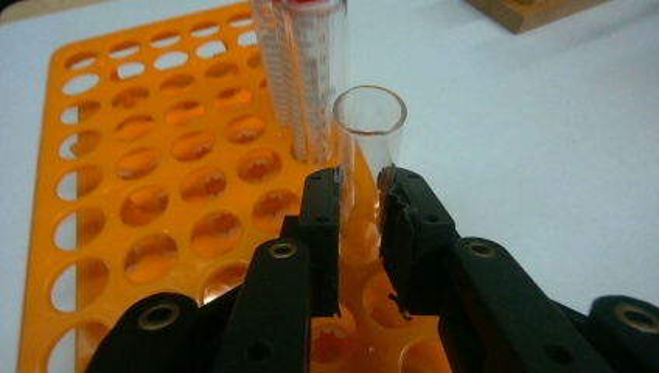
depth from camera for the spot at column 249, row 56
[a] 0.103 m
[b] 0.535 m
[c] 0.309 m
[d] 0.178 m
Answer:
d
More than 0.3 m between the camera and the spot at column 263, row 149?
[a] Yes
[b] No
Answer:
b
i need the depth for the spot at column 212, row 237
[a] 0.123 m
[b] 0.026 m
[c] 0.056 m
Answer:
a
